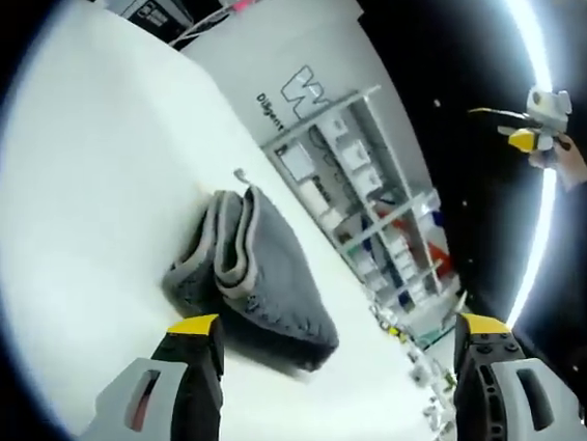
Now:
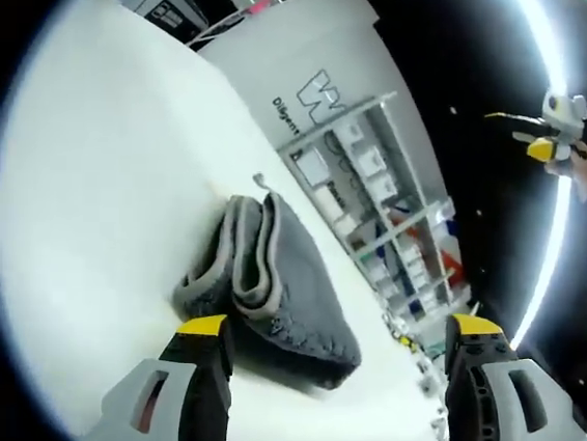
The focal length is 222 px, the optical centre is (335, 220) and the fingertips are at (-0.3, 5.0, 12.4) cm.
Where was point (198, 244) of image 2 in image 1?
[184, 235]
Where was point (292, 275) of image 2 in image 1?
[269, 261]
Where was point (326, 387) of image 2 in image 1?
[306, 369]
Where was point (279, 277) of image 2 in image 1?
[255, 260]
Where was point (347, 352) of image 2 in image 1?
[323, 332]
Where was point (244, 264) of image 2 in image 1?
[224, 250]
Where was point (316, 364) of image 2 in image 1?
[294, 345]
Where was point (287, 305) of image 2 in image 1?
[262, 285]
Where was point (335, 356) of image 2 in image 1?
[311, 336]
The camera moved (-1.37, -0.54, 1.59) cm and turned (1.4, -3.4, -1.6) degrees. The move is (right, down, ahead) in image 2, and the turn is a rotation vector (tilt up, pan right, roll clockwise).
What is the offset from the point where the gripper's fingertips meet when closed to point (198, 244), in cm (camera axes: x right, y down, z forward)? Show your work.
Match in image 1: (184, 235)
Lens distortion: too large to triangulate
Depth ≈ 16.1 cm
Right of the camera ≈ -11.6 cm
Down from the camera ≈ 2.0 cm
Offset = (right, down, depth) - fingertips = (-11.6, 2.0, 16.1) - (-0.3, 5.0, 12.4) = (-11.3, -3.0, 3.7) cm
Between the fingers? no
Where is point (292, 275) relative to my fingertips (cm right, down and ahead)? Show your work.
Match in image 1: (269, 261)
Lens distortion: small
Corrected for the turn = (269, 261) rotated by (-1.4, 3.4, 1.6) degrees = (282, 264)
Shift in y = 264 - 275 = -11 px
Pixels from centre = 264 - 220 = 44 px
Depth = (focal length · move down - pixels from centre · move ahead) / shift = (222 · (-0.54) - 44 · 1.59) / (-11) = (-119.88 - 69.96) / (-11) = -189.84 / (-11) = 17.3 cm
Right of the camera ≈ -3.5 cm
Down from the camera ≈ 4.4 cm
Offset = (right, down, depth) - fingertips = (-3.5, 4.4, 17.3) - (-0.3, 5.0, 12.4) = (-3.2, -0.6, 4.9) cm
Between the fingers? no
